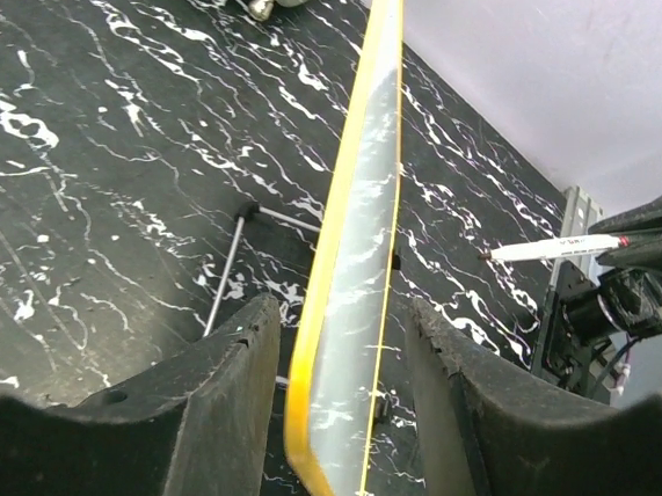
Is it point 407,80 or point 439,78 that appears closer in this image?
point 407,80

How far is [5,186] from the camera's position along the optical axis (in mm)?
368

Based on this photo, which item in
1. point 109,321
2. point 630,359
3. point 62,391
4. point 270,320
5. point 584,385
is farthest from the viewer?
point 630,359

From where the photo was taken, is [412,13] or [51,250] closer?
[51,250]

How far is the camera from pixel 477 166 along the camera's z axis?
0.711 meters

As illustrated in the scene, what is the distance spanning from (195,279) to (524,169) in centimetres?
57.5

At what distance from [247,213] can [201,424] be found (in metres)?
0.402

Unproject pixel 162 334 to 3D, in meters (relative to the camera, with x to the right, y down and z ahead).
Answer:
(-0.125, 0.064, 0.377)

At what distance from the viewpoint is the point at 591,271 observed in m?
0.732

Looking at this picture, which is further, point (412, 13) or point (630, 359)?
point (412, 13)

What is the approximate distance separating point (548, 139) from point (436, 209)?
31.9cm

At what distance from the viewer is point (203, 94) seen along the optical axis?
0.507 m

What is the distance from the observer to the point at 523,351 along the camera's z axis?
578mm

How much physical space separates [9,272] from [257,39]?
0.383 meters

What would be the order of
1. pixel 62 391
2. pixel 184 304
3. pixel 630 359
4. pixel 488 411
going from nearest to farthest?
1. pixel 488 411
2. pixel 62 391
3. pixel 184 304
4. pixel 630 359

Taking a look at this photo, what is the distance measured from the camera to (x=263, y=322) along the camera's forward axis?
12.0 centimetres

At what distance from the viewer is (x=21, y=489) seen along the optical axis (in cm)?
3.9

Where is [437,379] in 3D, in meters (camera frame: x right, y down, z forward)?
(0.021, 0.025, 0.096)

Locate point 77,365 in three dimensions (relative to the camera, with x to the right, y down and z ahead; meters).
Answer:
(-0.169, 0.079, 0.339)

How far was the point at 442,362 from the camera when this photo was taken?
0.092 meters

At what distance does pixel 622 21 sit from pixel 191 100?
0.573 meters

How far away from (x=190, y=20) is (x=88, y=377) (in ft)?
1.297

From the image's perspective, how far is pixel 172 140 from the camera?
46.2cm
